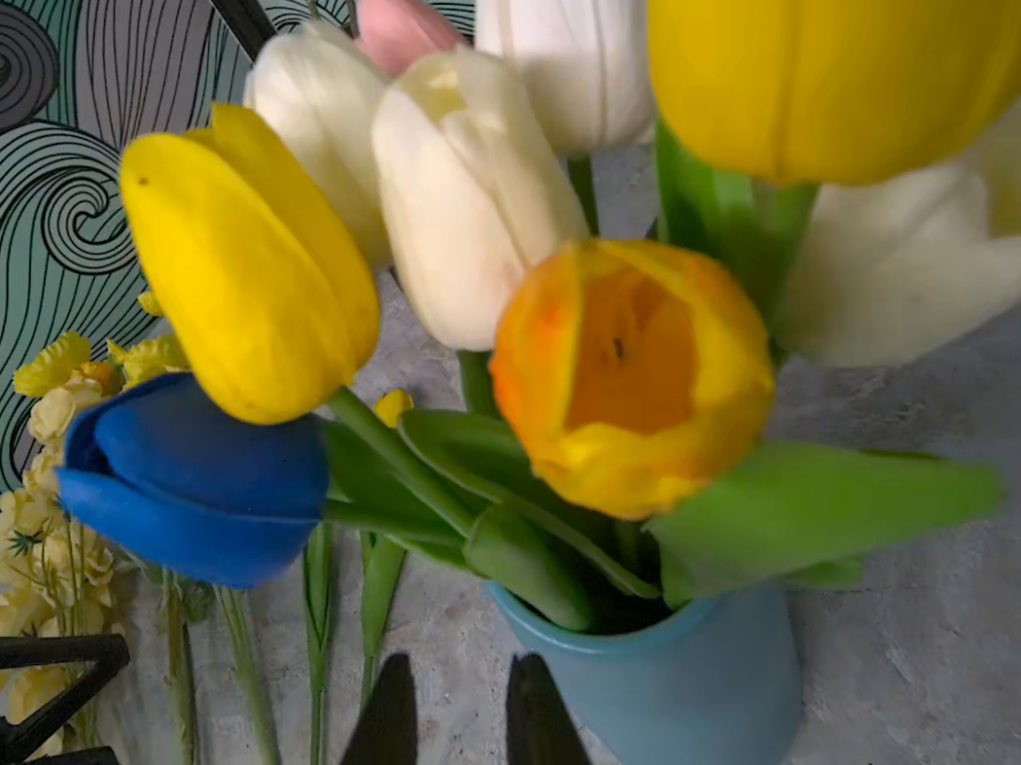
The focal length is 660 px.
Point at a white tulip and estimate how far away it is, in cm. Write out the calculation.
Pixel: (482, 210)
Opposite edges: (390, 237), (552, 157)
Apparent size = sqrt((552 - 390)**2 + (237 - 157)**2) = 181 px
True size ~ 2.5 cm
Depth = focal length * true size / apparent size = 660 * 2.5 / 181 = 9.1 cm
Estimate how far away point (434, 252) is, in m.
0.09
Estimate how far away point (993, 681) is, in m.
0.28
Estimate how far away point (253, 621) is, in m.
0.44
